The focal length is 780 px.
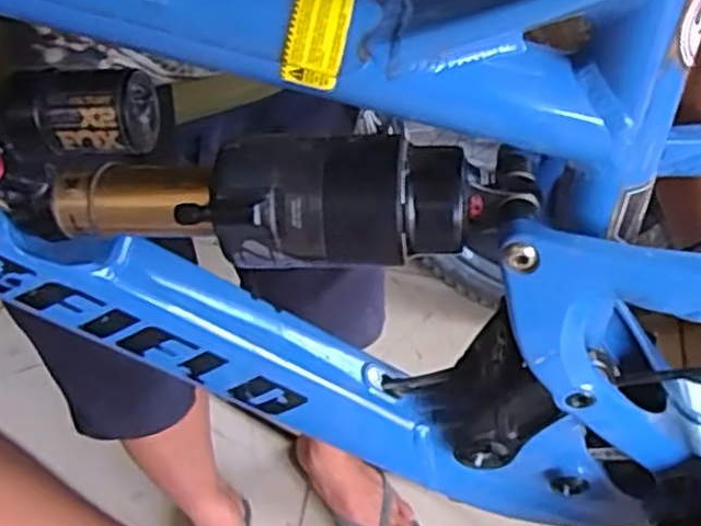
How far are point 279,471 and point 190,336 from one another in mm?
863

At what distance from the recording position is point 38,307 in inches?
14.72

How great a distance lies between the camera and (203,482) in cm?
99.0

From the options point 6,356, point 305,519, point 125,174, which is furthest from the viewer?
point 6,356

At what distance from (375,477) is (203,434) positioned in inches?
12.36

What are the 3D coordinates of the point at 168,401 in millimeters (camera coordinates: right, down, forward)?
(-190, 145, 828)

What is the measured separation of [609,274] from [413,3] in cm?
12.7

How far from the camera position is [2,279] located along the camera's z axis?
0.362 m

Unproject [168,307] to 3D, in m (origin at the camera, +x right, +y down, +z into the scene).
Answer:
(-0.088, 0.022, 0.385)

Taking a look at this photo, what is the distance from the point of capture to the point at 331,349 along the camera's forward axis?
1.407ft

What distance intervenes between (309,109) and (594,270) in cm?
37.0

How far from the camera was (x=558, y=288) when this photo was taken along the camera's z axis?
309mm

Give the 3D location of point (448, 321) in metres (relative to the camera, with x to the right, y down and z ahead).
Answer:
(0.181, 0.108, 1.428)

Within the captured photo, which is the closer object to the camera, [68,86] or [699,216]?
[68,86]

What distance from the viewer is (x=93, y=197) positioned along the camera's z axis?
33.8 centimetres

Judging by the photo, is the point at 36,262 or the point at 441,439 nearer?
the point at 36,262

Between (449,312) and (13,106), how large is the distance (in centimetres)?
117.7

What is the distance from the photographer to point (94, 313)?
37.7cm

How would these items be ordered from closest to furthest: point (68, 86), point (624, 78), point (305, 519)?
point (624, 78) < point (68, 86) < point (305, 519)

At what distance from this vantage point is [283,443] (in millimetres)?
1230

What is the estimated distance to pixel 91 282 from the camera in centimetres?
37.0

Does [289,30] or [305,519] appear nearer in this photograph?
[289,30]

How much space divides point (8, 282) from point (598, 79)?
270 millimetres
